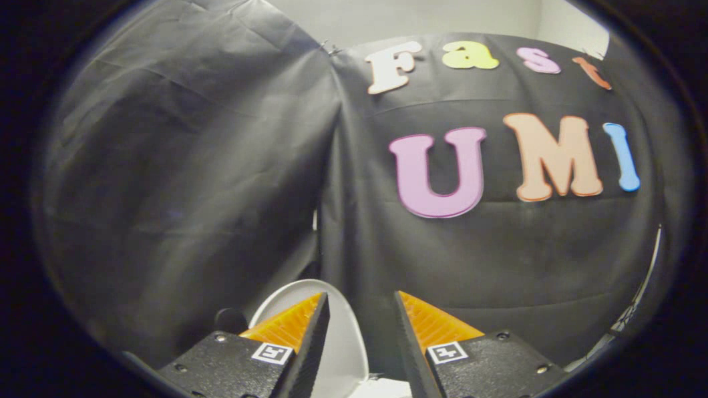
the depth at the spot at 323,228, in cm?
63 cm
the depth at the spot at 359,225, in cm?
66 cm
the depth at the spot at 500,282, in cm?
44 cm
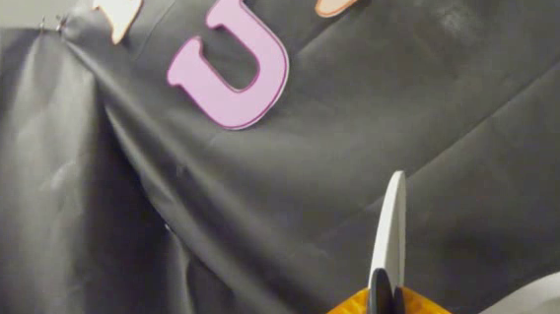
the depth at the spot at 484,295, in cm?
47 cm
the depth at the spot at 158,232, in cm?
67 cm
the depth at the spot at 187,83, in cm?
75 cm
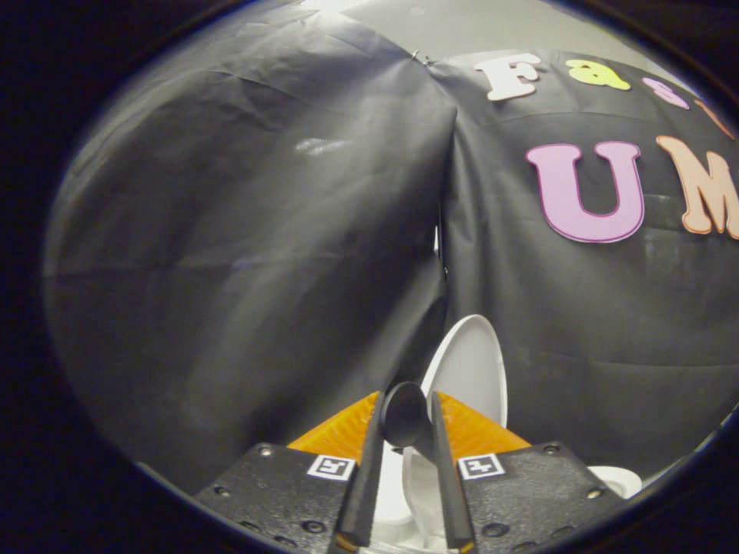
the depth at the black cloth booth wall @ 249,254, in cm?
32 cm
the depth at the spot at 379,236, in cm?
43 cm
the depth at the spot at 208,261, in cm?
30 cm
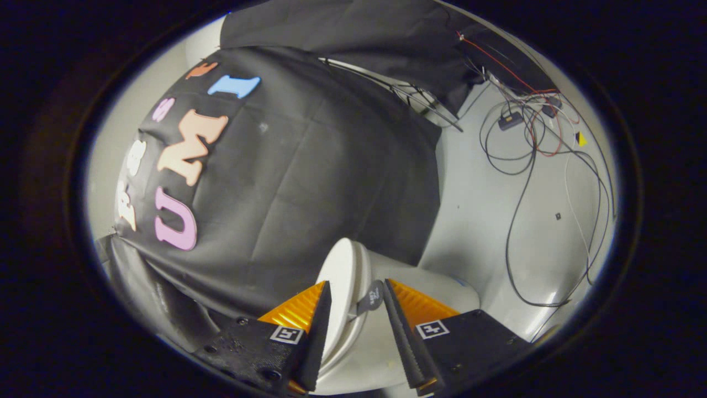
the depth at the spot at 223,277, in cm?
53 cm
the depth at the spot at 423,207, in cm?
66 cm
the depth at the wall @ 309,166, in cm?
57 cm
